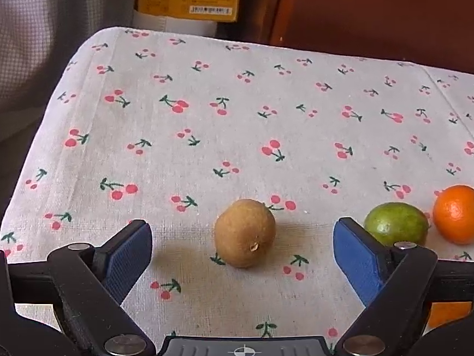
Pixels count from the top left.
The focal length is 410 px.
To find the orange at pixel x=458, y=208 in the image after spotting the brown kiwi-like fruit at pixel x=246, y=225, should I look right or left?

right

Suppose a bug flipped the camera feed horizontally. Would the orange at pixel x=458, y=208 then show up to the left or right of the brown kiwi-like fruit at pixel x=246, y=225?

left

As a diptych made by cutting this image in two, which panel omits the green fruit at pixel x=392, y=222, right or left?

left

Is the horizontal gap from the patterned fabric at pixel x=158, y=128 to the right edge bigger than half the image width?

yes

